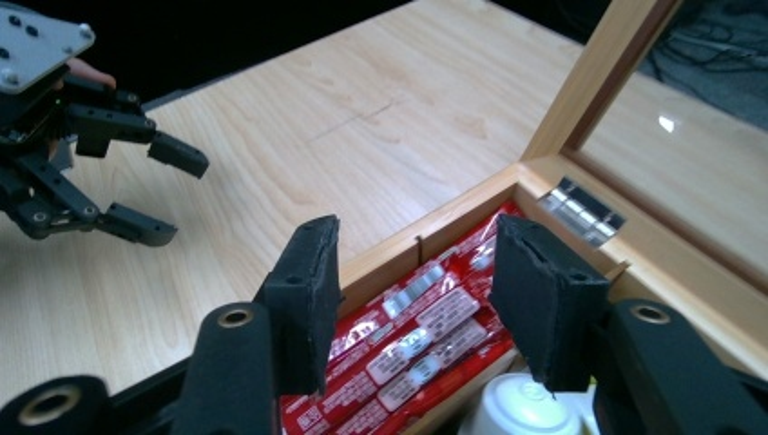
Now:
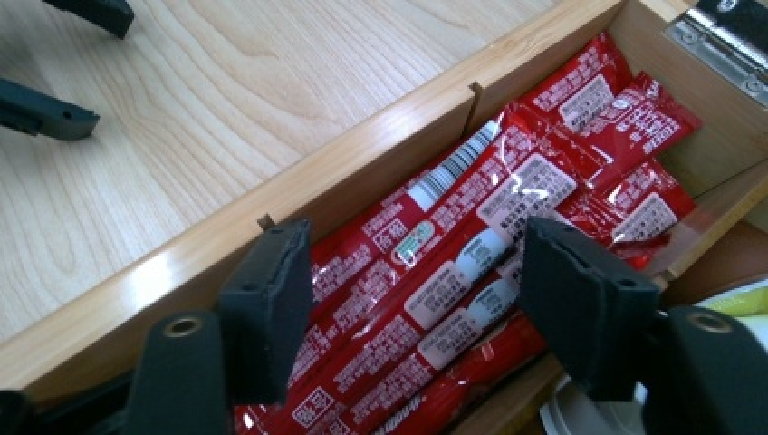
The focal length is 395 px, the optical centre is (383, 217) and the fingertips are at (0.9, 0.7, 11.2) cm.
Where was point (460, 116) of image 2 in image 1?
[413, 254]
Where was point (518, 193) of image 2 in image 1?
[441, 308]
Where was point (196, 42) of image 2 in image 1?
[266, 195]
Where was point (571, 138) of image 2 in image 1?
[480, 275]
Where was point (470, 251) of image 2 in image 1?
[408, 338]
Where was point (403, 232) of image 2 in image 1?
[377, 328]
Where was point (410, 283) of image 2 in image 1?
[371, 353]
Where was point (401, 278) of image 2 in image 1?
[369, 351]
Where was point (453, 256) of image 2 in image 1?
[398, 340]
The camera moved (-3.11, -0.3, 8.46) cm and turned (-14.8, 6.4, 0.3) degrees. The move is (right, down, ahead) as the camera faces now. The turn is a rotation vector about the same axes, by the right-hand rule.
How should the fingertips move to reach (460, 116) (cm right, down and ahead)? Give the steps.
Match in image 1: (413, 254)
Lens distortion: small
With the camera's turn undone = (413, 254) rotated by (14.8, -6.4, -0.3) degrees = (369, 151)
Parallax in x = 369 - 460 = -91 px
Pixels from centre = 369 - 383 = -14 px
Depth = (focal length · move right - pixels from centre · move ahead) / parallax = (395 · (-3.11) - (-14) · 8.46) / (-91) = (-1228.45 - (-118.44)) / (-91) = -1110.01 / (-91) = 12.2 cm
Right of the camera = (x - centre x) · depth / focal length = (460 - 383) · 12.2 / 395 = 2.4 cm
Down from the camera = (y - centre y) · depth / focal length = (116 - 217) · 12.2 / 395 = -3.1 cm
From the fingertips = (right, down, depth) - fingertips = (2.4, -3.1, 12.2) - (0.9, 0.7, 11.2) = (1.5, -3.8, 1.0) cm
Would closing now pinch that exact spot? no
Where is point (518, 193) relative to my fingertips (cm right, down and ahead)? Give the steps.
Match in image 1: (441, 308)
Lens distortion: small
With the camera's turn undone = (441, 308) rotated by (14.8, -6.4, -0.3) degrees = (396, 204)
Parallax in x = 396 - 518 = -122 px
Pixels from centre = 396 - 383 = 13 px
Depth = (focal length · move right - pixels from centre · move ahead) / parallax = (395 · (-3.11) - 13 · 8.46) / (-122) = (-1228.45 - 109.98) / (-122) = -1338.43 / (-122) = 11.0 cm
Right of the camera = (x - centre x) · depth / focal length = (518 - 383) · 11.0 / 395 = 3.8 cm
Down from the camera = (y - centre y) · depth / focal length = (193 - 217) · 11.0 / 395 = -0.7 cm
From the fingertips = (right, down, depth) - fingertips = (3.8, -0.7, 11.0) - (0.9, 0.7, 11.2) = (2.9, -1.4, -0.2) cm
Would closing now pinch that exact spot? maybe
